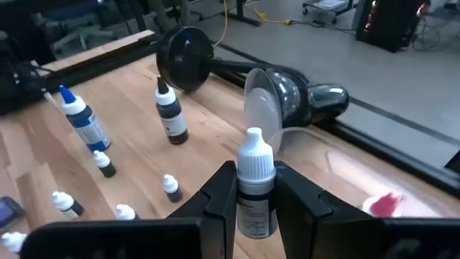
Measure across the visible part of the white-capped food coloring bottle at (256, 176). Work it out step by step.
Actual size ~ 4.9 cm
Edge pixels: (256, 127), (256, 238)
Size in pixels = 238 - 127 = 111 px
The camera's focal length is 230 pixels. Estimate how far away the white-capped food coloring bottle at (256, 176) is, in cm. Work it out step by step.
Depth = focal length * actual size / size in pixels = 230 * 4.9 / 111 = 10.2 cm
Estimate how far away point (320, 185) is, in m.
0.32
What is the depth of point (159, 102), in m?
0.34
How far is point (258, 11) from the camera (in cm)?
331.9
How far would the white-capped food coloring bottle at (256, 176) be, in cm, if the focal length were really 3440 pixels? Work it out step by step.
Depth = focal length * actual size / size in pixels = 3440 * 4.9 / 111 = 151.9 cm
